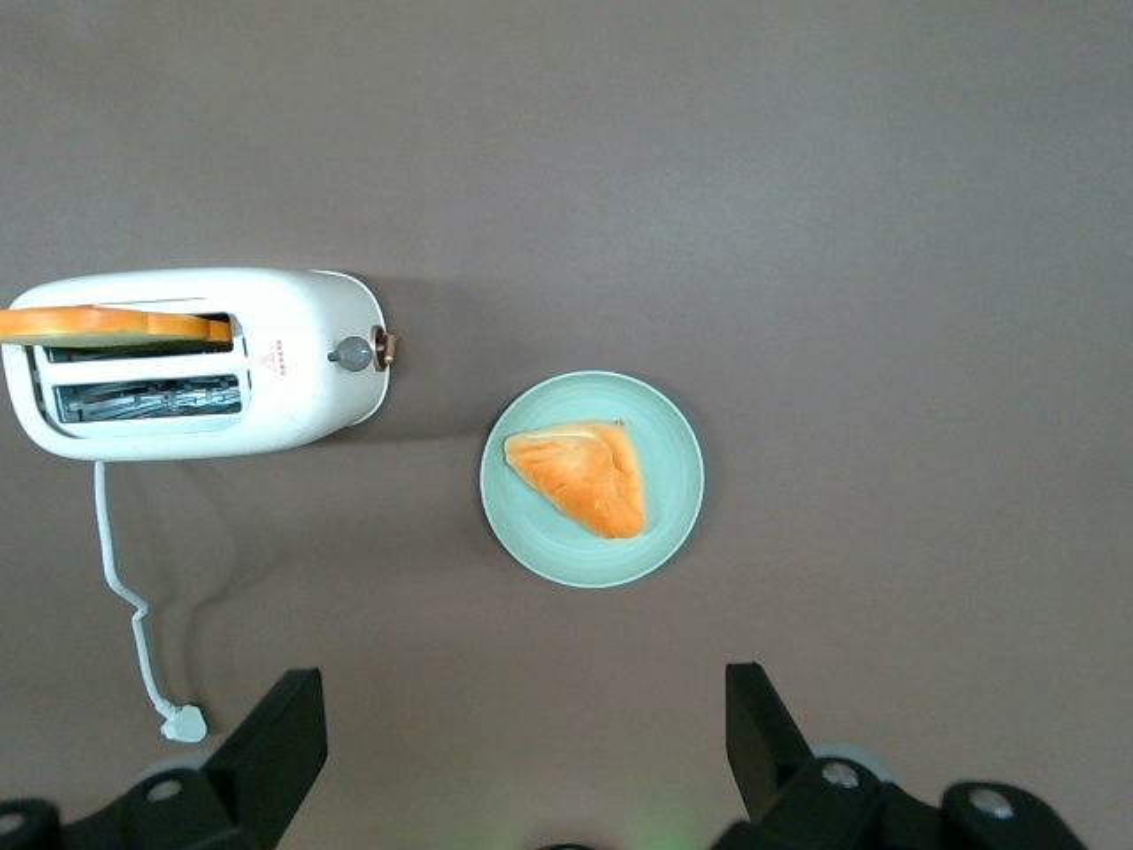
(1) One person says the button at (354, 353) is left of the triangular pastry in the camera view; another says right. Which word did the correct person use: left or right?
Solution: Left.
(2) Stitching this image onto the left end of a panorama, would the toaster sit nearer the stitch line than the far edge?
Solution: No.
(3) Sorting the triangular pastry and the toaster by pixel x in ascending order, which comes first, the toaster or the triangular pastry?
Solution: The toaster.
